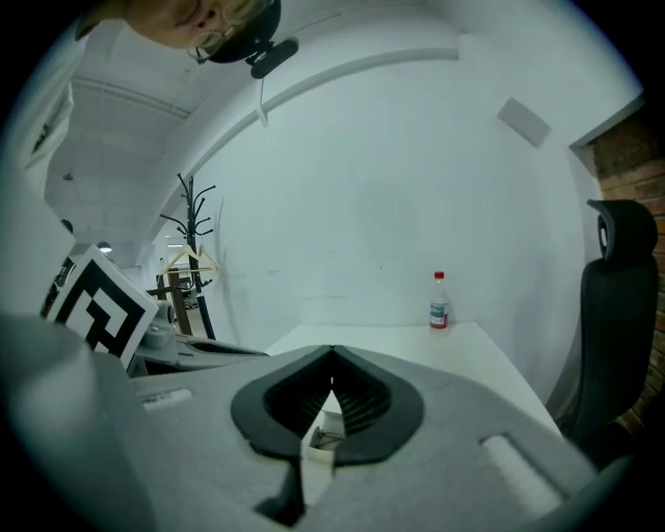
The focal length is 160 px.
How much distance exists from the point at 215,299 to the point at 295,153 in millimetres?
1304

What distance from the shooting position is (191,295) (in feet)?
13.651

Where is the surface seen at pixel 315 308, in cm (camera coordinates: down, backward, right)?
(21.9, -76.9, -9.1)

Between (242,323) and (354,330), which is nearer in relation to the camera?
(354,330)

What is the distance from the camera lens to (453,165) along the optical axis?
1.577ft

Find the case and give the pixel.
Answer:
(324, 439)

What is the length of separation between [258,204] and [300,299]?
62.3cm

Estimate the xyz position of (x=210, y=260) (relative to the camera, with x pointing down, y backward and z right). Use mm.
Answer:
(-27, -815, -752)

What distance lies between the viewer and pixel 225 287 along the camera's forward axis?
106.9cm

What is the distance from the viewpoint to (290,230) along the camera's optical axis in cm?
78.4

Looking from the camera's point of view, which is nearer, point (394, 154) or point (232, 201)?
point (394, 154)

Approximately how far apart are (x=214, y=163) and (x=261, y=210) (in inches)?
34.61

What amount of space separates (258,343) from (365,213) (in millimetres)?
1085

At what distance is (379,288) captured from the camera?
2.112 ft

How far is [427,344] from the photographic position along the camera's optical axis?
451mm

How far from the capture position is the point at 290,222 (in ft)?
2.564

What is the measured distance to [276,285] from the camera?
2.801 ft
